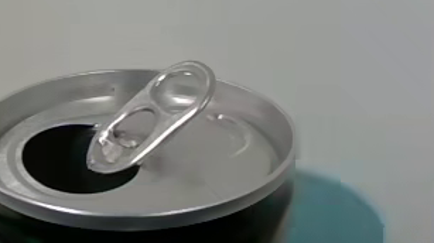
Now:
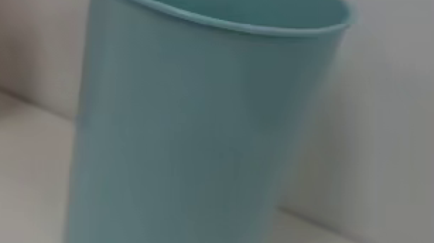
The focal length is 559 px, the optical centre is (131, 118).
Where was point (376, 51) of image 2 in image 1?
[421, 218]
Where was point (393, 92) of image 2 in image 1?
out of view
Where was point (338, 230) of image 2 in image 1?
out of view
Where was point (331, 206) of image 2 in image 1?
out of view
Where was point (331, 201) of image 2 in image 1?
out of view
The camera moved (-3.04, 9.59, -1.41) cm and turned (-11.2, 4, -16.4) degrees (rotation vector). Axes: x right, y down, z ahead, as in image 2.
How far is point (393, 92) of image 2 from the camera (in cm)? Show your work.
Same point in image 1: out of view, so can't triangulate
Depth by eye ≈ 43.3 cm
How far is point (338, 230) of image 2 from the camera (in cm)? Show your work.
Same point in image 1: out of view, so can't triangulate
Depth by eye ≈ 50.4 cm
